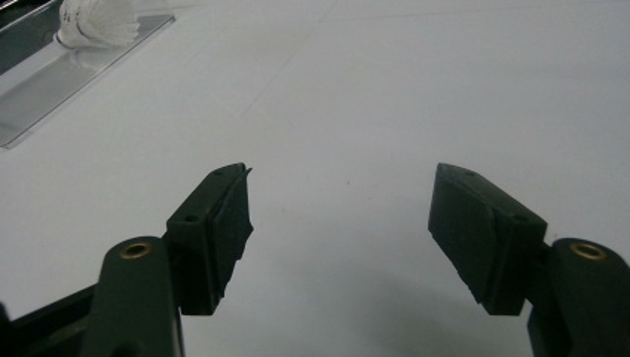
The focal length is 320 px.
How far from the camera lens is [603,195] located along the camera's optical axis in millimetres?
126

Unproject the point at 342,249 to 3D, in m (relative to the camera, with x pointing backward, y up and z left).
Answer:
(-0.140, -0.030, -0.013)

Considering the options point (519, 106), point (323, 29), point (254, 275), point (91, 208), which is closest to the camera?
point (254, 275)

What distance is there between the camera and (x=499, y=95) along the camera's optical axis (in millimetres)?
175

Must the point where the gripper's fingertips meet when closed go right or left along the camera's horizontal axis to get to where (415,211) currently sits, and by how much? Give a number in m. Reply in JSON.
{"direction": "right", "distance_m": 0.036}

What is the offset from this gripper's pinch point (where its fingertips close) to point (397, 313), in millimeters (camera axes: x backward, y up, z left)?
(-5, -41, -22)

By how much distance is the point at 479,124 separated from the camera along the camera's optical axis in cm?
16.5

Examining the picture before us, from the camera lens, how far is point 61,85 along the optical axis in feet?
1.235

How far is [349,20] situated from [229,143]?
16.2 cm

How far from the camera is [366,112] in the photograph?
0.641ft

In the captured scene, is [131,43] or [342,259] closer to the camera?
[342,259]

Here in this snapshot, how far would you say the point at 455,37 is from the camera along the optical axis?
0.221m

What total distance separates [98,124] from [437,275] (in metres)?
0.302

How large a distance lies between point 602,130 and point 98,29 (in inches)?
19.36

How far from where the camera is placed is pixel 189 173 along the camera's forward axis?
0.668 ft

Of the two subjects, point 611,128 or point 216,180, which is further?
point 611,128

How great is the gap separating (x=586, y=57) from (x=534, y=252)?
0.566 ft

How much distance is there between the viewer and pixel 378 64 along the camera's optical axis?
8.86 inches

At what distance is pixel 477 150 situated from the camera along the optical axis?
0.508 feet

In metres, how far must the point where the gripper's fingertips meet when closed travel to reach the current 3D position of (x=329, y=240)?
0.038

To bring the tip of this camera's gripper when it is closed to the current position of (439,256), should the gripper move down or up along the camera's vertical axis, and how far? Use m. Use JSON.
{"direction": "down", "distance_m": 0.022}

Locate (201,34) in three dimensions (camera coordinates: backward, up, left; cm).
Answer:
(-36.2, 16.3, 12.7)

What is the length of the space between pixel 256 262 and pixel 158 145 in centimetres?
14.0

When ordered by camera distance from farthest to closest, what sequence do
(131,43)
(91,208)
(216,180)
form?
(131,43) > (91,208) > (216,180)

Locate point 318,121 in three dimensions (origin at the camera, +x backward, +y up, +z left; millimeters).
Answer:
(-202, 36, -3)

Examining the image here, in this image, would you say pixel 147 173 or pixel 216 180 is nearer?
pixel 216 180

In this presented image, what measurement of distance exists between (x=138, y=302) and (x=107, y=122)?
0.933 feet
